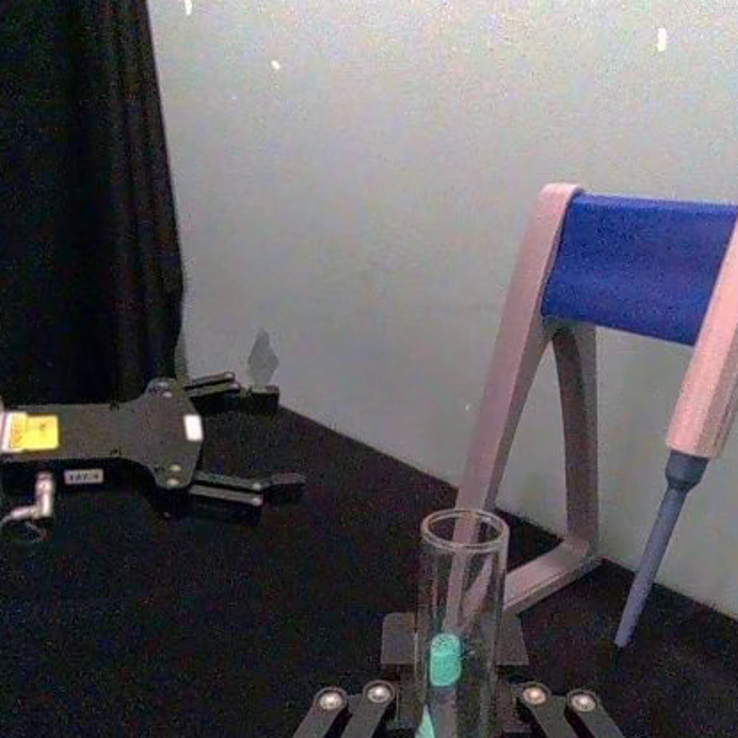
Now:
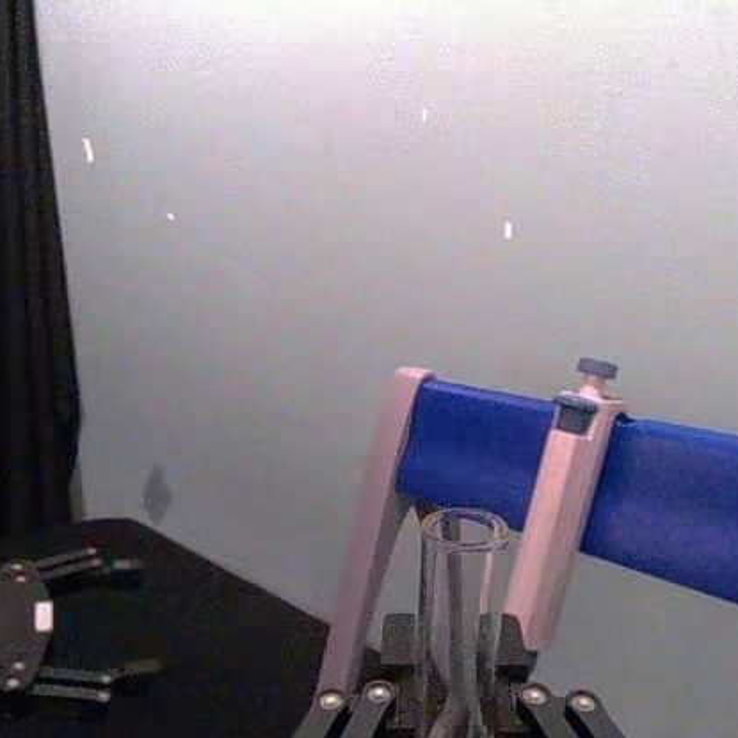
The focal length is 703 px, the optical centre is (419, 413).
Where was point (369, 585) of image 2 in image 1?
[509, 412]
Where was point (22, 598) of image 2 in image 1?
[171, 411]
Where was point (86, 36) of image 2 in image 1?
out of view
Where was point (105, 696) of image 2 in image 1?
[258, 500]
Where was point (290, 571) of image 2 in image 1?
[400, 430]
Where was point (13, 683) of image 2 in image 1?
[173, 482]
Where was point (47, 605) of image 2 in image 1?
[195, 418]
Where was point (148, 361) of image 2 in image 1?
[252, 223]
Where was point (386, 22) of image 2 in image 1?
out of view
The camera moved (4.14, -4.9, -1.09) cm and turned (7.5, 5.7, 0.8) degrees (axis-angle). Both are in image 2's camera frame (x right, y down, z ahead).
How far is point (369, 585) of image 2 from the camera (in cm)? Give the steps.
Match in image 1: (509, 412)
Lens distortion: small
Without the rotation = (509, 412) rotated by (-7.5, -5.7, -0.8) degrees = (440, 503)
Disparity in y = 503 - 585 = -82 px
Pixels from centre = 503 - 413 = 90 px
Depth = (focal length * move down - pixels from centre * move ahead) / disparity = (703 * (-4.9) - 90 * (-1.09)) / (-82) = (-3444.7 - (-98.1)) / (-82) = -3346.6 / (-82) = 40.8 cm
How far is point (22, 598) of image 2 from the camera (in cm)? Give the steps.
Match in image 1: (171, 411)
Lens distortion: small
Without the rotation = (171, 411) rotated by (-7.5, -5.7, -0.8) degrees = (87, 510)
Disparity in y = 510 - 598 = -88 px
Pixels from centre = 510 - 413 = 97 px
Depth = (focal length * move down - pixels from centre * move ahead) / disparity = (703 * (-4.9) - 97 * (-1.09)) / (-88) = (-3444.7 - (-105.73)) / (-88) = -3338.97 / (-88) = 37.9 cm
